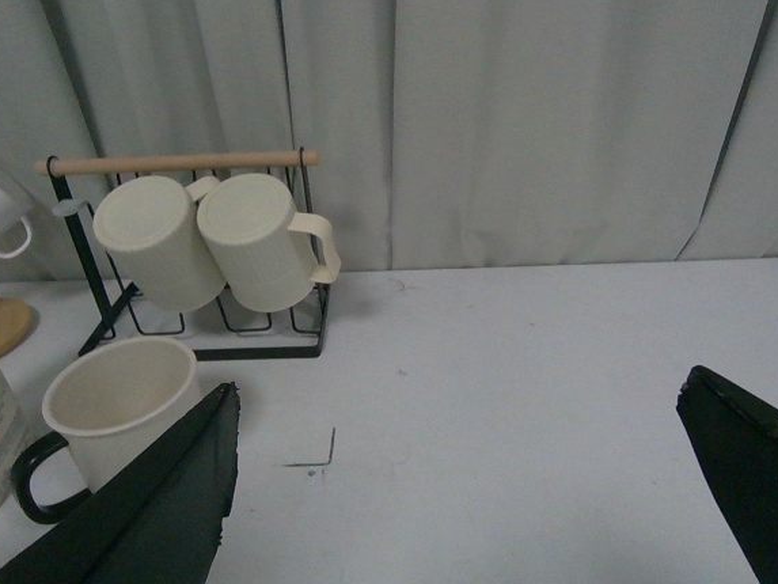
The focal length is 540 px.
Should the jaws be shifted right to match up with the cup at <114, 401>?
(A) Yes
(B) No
(B)
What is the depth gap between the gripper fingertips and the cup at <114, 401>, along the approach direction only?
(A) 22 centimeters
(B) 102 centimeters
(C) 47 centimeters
(A)
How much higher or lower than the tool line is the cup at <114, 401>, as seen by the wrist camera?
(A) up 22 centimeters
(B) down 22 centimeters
(B)
